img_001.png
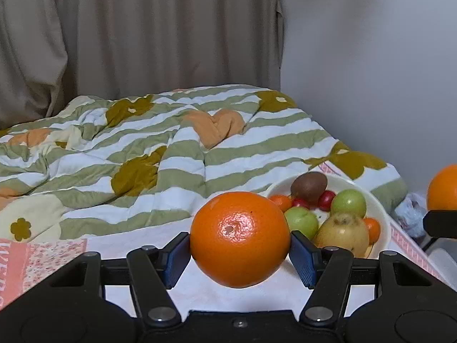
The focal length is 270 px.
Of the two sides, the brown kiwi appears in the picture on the right.
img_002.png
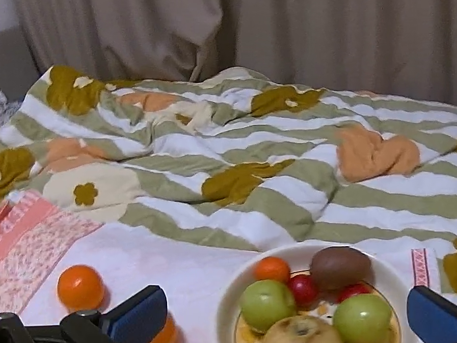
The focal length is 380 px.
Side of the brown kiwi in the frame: right.
